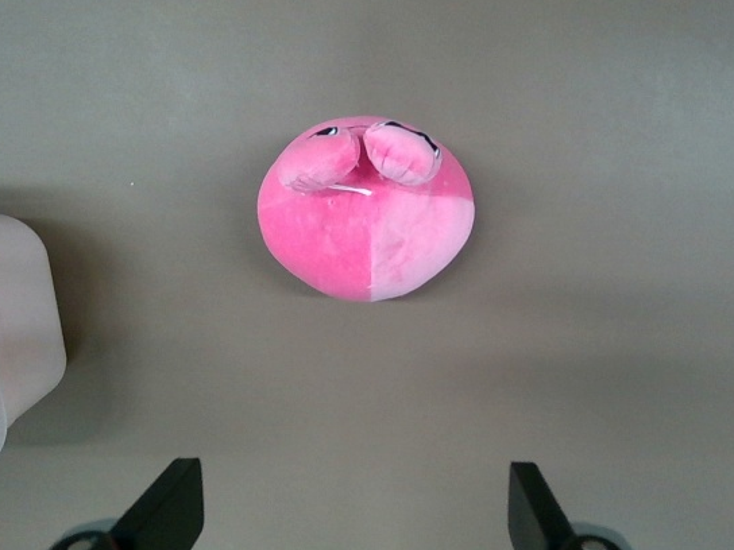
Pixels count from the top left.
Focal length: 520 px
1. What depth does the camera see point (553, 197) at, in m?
I'd estimate 0.495 metres.
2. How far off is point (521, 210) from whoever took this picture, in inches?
Looks like 19.7 inches.
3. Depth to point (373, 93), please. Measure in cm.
Its depth is about 48.4 centimetres.
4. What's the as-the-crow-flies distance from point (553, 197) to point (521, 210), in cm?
roughly 3.3 centimetres
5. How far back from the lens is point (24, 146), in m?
Close to 0.514 metres.
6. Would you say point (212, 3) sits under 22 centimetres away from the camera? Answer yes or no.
no
